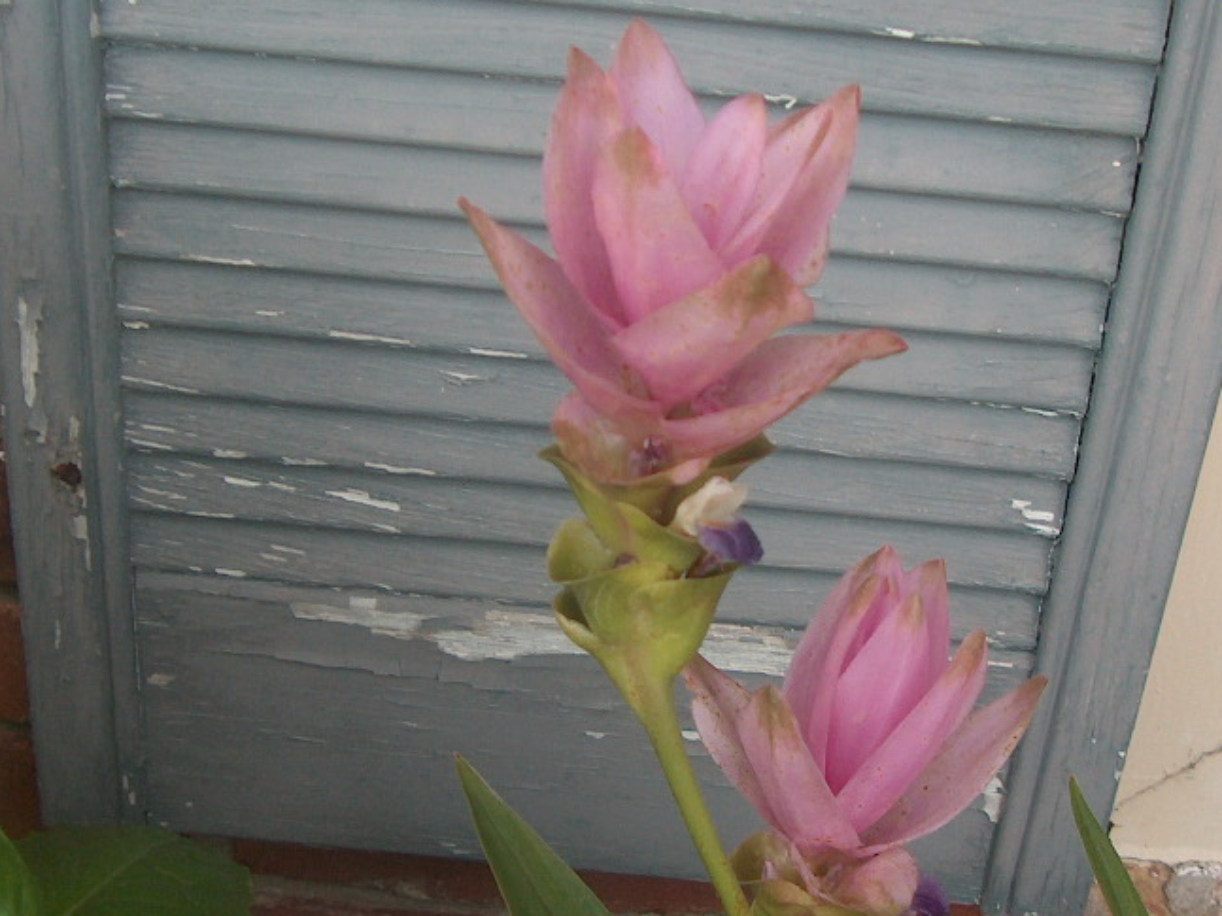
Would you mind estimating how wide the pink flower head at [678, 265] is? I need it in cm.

The pink flower head at [678, 265]: about 8.0 centimetres.

